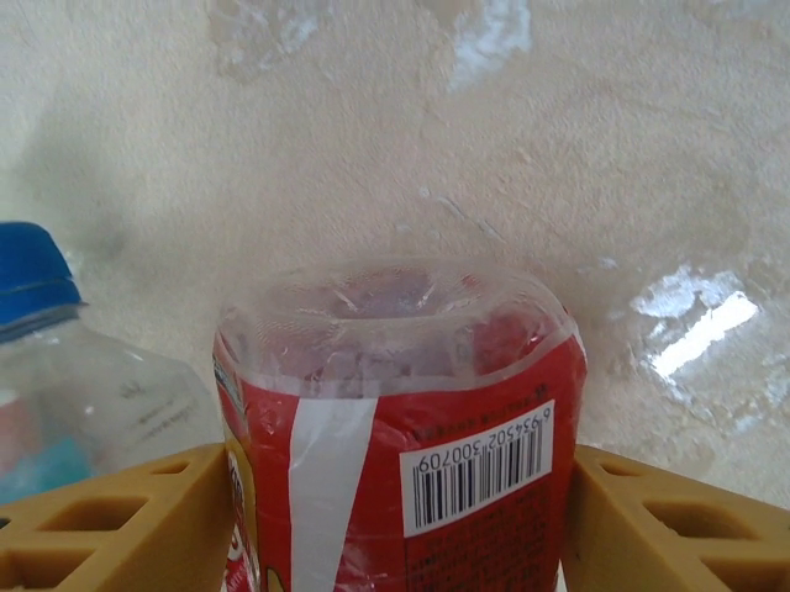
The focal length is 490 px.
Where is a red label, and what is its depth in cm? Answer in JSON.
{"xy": [426, 492], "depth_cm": 6.5}
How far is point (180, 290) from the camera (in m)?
0.134
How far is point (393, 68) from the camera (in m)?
0.109
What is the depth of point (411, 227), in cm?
11.5
